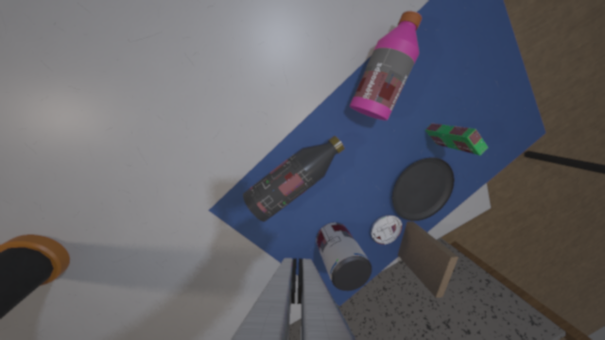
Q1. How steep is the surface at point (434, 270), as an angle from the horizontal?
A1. 90 degrees

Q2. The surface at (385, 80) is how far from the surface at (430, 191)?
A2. 289 millimeters

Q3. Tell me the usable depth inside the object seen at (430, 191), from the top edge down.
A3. 9 millimeters

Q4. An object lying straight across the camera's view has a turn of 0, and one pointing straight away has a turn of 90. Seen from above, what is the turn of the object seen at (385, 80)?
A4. 68 degrees

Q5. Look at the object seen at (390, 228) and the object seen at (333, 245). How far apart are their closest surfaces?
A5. 50 millimeters

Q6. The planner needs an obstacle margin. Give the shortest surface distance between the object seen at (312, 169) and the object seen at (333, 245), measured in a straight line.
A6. 108 millimeters

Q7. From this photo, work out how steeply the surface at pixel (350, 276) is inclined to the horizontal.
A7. 0 degrees

